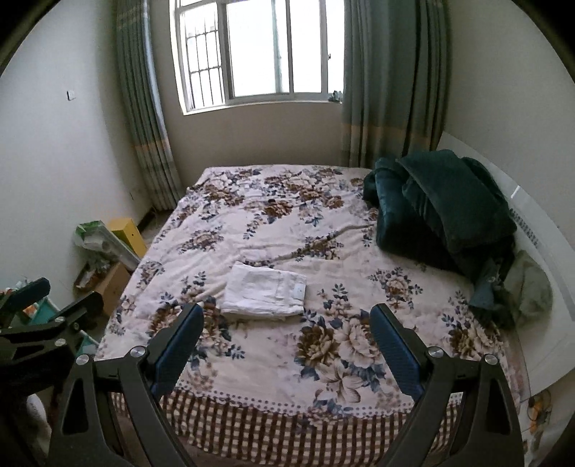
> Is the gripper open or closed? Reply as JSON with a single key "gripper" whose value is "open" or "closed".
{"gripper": "open"}
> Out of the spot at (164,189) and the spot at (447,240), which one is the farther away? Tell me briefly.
The spot at (164,189) is the farther one.
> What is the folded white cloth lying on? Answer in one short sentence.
The folded white cloth is lying on a sheet with a floral pattern.
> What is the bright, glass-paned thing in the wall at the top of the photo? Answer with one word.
window
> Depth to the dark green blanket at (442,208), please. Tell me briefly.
I'd estimate 74.4cm.
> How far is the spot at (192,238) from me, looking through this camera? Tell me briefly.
About 101.5cm from the camera.
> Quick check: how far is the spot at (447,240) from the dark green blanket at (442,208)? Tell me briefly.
My estimate is 13.2cm.
